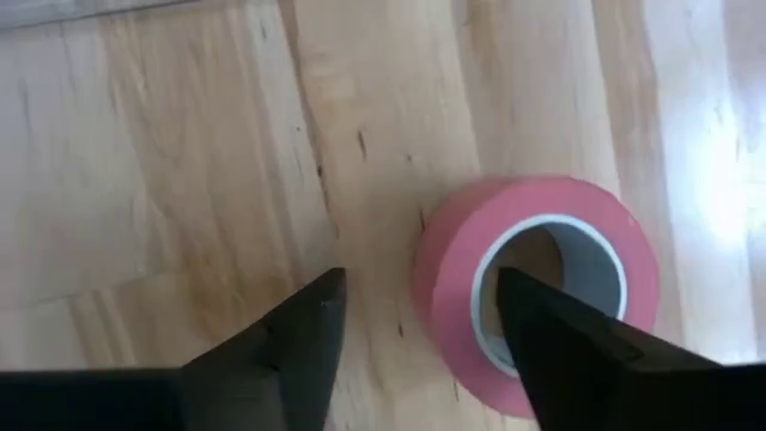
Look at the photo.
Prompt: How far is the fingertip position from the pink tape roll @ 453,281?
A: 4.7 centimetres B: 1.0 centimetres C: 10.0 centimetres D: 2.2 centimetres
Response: D: 2.2 centimetres

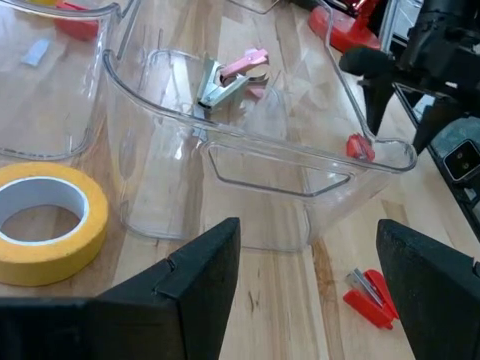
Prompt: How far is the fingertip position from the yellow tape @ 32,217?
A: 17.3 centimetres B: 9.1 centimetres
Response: A: 17.3 centimetres

